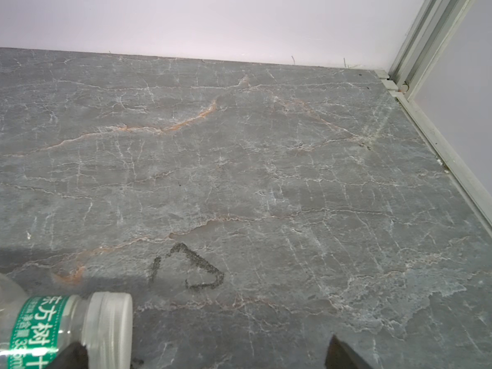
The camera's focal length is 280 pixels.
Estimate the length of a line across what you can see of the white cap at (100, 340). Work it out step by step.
Actual size ~ 2.1 cm
Edges: (81, 340), (131, 342)
Size in the image = sqrt((131 - 81)**2 + (342 - 340)**2) = 50 px
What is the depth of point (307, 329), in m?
0.167
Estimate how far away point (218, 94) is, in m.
0.326
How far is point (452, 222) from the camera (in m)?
0.222
